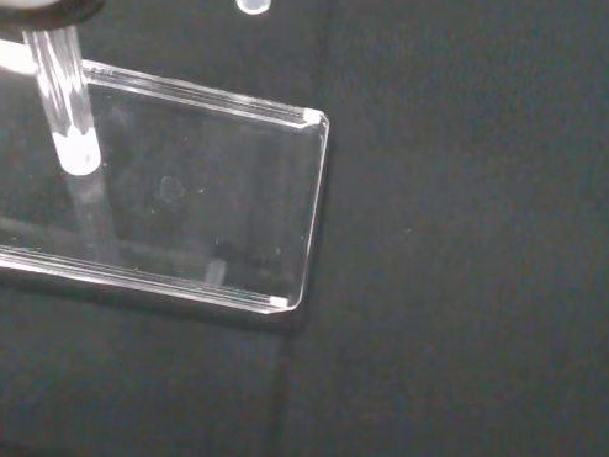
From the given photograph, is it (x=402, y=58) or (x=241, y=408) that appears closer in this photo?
(x=241, y=408)

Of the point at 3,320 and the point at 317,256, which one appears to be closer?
the point at 3,320

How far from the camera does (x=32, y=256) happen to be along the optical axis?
29.5 cm

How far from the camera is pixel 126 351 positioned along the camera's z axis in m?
0.287

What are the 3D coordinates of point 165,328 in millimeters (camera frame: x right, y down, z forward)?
(-54, 39, 293)

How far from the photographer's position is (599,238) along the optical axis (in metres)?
0.343

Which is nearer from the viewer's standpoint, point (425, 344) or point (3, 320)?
point (3, 320)

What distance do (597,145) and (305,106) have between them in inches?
5.62

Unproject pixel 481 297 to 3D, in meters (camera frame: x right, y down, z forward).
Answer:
(0.076, 0.030, 0.321)

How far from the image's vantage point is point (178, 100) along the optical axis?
0.334 m

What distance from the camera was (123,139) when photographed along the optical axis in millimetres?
322

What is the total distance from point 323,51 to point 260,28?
3.1 cm

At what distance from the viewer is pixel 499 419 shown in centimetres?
30.0

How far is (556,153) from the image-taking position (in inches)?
14.13

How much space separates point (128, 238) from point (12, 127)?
0.225 ft

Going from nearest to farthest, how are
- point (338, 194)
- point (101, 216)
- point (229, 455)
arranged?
point (229, 455) → point (101, 216) → point (338, 194)

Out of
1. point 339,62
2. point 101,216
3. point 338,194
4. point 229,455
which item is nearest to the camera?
point 229,455

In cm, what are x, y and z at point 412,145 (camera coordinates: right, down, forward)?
(5.0, -3.8, 34.7)

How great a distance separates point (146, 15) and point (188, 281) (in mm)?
133

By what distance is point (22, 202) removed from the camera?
0.995 ft

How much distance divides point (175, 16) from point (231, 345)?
0.525ft

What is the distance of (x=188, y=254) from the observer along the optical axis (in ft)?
1.003

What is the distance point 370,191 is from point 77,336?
0.137 meters
